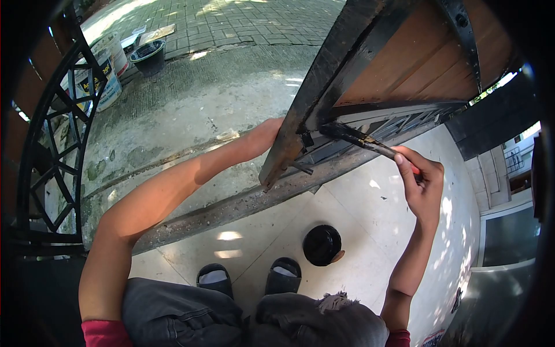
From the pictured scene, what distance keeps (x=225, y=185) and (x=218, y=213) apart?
4.33 inches

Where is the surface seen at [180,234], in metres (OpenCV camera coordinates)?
(-0.351, 0.210, 0.571)

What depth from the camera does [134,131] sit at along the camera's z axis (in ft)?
2.24

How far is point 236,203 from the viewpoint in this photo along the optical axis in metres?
0.65

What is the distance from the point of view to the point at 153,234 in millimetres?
541

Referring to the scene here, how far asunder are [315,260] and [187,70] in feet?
4.18

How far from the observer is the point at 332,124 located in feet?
0.85

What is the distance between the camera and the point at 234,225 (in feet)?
1.86

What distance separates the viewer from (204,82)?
0.88m

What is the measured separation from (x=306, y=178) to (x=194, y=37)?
1.54 meters

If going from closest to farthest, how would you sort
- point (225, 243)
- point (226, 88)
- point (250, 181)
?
1. point (225, 243)
2. point (250, 181)
3. point (226, 88)

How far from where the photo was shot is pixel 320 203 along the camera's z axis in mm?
651

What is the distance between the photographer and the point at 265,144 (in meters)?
0.30

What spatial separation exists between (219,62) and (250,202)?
0.96 metres

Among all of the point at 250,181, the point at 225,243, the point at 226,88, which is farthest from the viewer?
the point at 226,88

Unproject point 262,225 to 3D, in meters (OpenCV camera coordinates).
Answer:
(-0.040, 0.158, 0.582)

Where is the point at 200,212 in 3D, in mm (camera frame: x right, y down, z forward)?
(-267, 127, 595)

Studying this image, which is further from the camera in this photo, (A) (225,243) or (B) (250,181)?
(B) (250,181)

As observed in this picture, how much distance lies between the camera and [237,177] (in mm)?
638

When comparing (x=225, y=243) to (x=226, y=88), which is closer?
(x=225, y=243)

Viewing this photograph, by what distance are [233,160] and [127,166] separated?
65.3 cm

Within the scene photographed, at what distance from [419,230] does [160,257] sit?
2.315 feet
